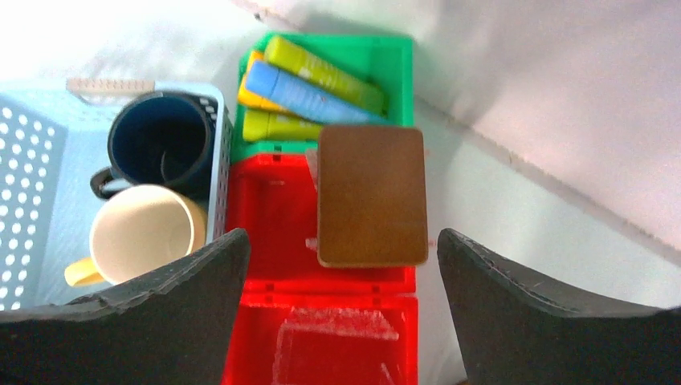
Does point 264,362 lie beyond 0.5 m of the camera? (Y/N)
Answer:
N
Does point 52,96 lie beyond 0.63 m of the camera? (Y/N)
Answer:
N
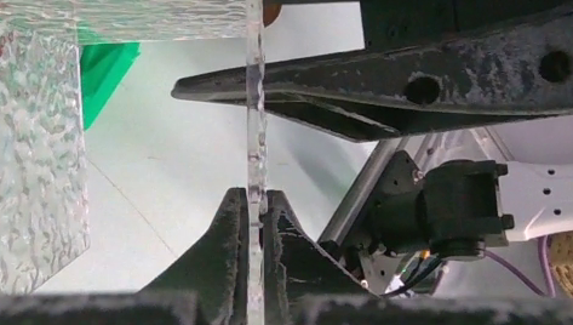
Does point 49,153 lie beyond 0.1 m of the camera? (Y/N)
Answer:
Y
Does point 326,193 lie beyond 1 m of the camera? (Y/N)
Answer:
N
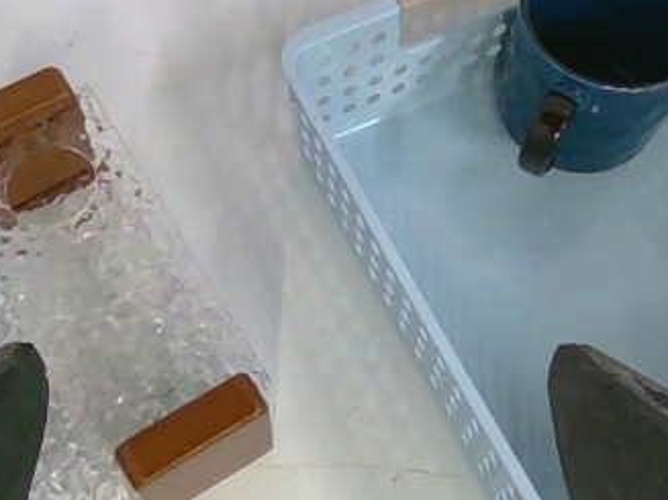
Does point 127,333 lie beyond 0.8 m of the camera? (Y/N)
Answer:
N
Does point 391,56 lie beyond 0.2 m of the camera? (Y/N)
Answer:
Y
